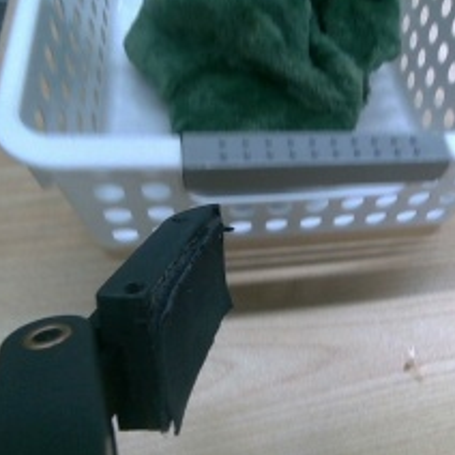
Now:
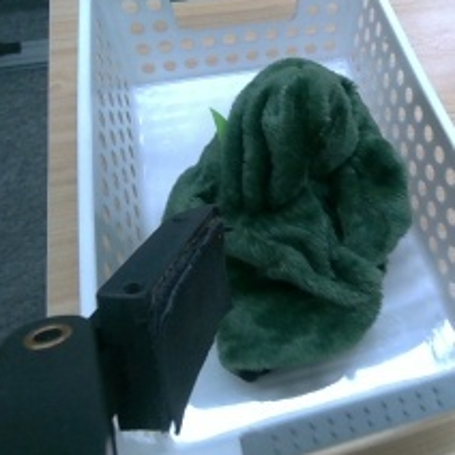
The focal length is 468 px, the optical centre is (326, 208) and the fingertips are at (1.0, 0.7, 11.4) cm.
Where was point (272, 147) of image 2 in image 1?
out of view
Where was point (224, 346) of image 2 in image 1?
[179, 123]
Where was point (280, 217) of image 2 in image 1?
out of view
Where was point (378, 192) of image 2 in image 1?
[369, 5]
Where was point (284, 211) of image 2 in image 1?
out of view
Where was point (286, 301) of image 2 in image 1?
[255, 84]
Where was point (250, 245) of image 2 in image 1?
out of view
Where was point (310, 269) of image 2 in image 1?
[285, 44]
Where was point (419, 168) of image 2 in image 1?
[414, 19]
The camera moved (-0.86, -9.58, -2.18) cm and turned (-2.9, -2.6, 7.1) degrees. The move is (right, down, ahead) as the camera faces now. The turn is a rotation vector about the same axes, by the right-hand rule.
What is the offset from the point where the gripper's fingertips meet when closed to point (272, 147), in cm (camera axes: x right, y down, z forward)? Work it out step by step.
Match in image 1: out of view, so can't triangulate
Depth: about 19.0 cm
Right of the camera = (x - centre x) * depth / focal length = (272 - 326) * 19.0 / 468 = -2.2 cm
Down from the camera = (y - centre y) * depth / focal length = (147 - 208) * 19.0 / 468 = -2.5 cm
Offset = (right, down, depth) - fingertips = (-2.2, -2.5, 19.0) - (1.0, 0.7, 11.4) = (-3.2, -3.2, 7.6) cm
Between the fingers? no
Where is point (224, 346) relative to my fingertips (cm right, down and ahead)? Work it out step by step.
Match in image 1: (179, 123)
Lens distortion: small
Corrected for the turn = (179, 123) rotated by (2.9, 2.6, -7.1) degrees = (190, 117)
Shift in y = 117 - 346 = -229 px
Pixels from centre = 117 - 208 = -91 px
Depth = (focal length * move down - pixels from centre * move ahead) / shift = (468 * (-9.58) - (-91) * (-2.18)) / (-229) = (-4483.44 - 198.38) / (-229) = -4681.82 / (-229) = 20.4 cm
Right of the camera = (x - centre x) * depth / focal length = (224 - 326) * 20.4 / 468 = -4.4 cm
Down from the camera = (y - centre y) * depth / focal length = (346 - 208) * 20.4 / 468 = 6.0 cm
Offset = (right, down, depth) - fingertips = (-4.4, 6.0, 20.4) - (1.0, 0.7, 11.4) = (-5.4, 5.3, 9.0) cm
Between the fingers? no
